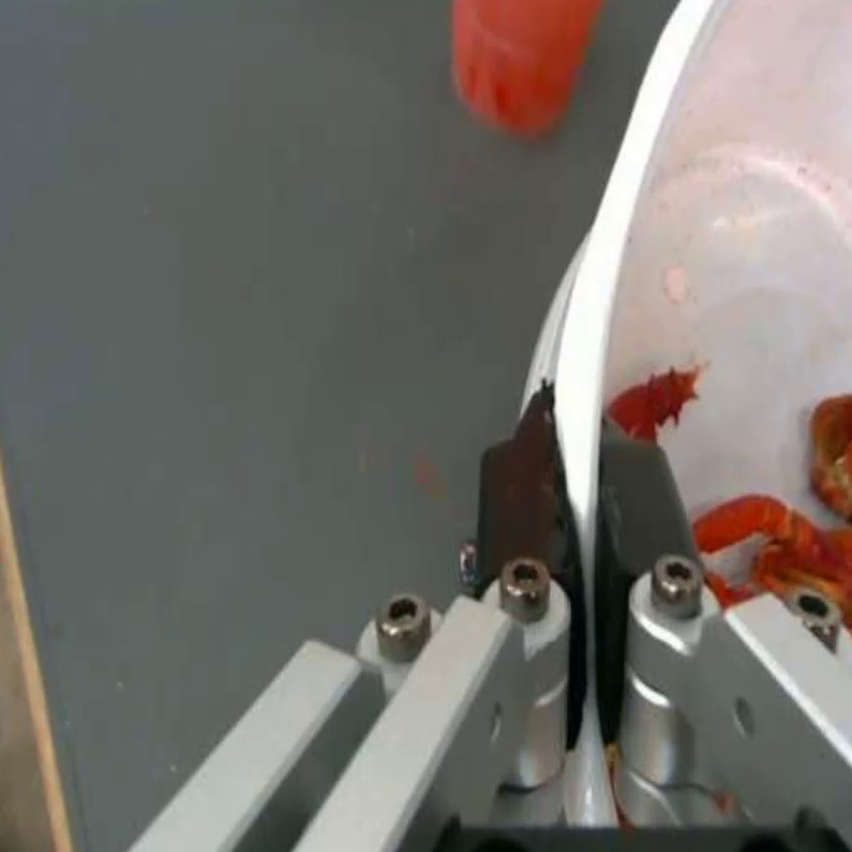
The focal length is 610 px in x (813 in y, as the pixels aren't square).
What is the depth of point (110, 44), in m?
0.25
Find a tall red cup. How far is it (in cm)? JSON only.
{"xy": [521, 36], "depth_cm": 23.3}
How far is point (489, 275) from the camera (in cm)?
25.3
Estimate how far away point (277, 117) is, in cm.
25.7
